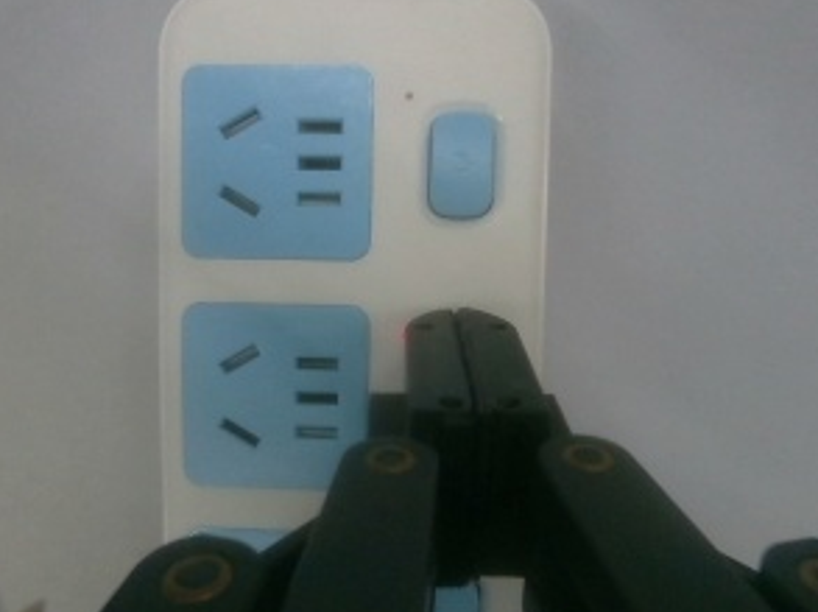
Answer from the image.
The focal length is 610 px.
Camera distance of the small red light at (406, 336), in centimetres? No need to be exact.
11 centimetres
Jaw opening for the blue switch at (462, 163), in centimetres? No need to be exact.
1 centimetre
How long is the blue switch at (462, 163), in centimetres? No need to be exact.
2 centimetres
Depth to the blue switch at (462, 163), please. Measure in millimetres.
105 millimetres
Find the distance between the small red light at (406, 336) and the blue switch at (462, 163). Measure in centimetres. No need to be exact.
3 centimetres
